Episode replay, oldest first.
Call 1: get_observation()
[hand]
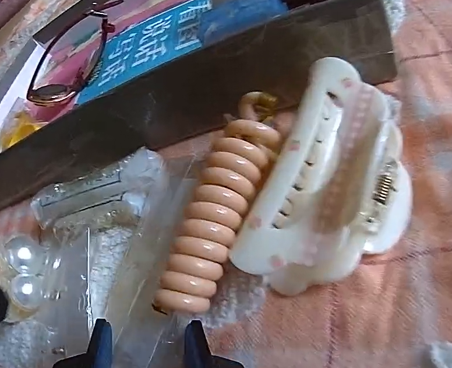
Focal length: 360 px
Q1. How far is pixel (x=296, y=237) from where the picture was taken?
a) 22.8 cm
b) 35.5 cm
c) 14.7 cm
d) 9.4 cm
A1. d)

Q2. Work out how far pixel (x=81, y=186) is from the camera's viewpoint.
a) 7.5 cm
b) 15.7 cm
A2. b)

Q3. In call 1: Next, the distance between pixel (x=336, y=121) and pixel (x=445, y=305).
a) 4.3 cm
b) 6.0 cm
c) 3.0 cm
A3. b)

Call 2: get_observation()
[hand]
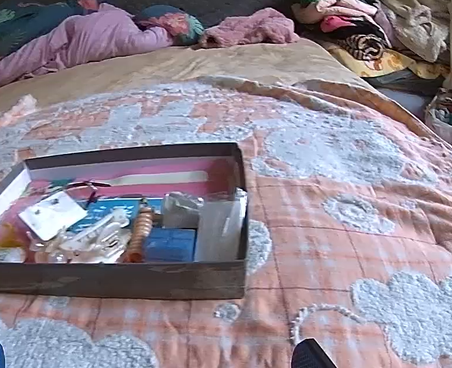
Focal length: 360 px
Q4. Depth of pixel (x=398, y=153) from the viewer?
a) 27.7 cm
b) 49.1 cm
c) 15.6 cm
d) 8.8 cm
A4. b)

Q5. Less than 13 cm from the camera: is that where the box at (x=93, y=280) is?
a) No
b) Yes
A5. a)

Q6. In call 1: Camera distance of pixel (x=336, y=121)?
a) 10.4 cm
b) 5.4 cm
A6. a)

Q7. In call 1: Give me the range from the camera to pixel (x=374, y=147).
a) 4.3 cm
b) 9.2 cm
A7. b)

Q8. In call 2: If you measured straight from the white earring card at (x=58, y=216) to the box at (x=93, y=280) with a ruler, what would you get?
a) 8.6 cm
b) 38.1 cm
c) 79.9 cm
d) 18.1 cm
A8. a)

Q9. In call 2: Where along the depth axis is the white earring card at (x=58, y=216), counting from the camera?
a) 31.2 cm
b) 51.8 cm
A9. a)

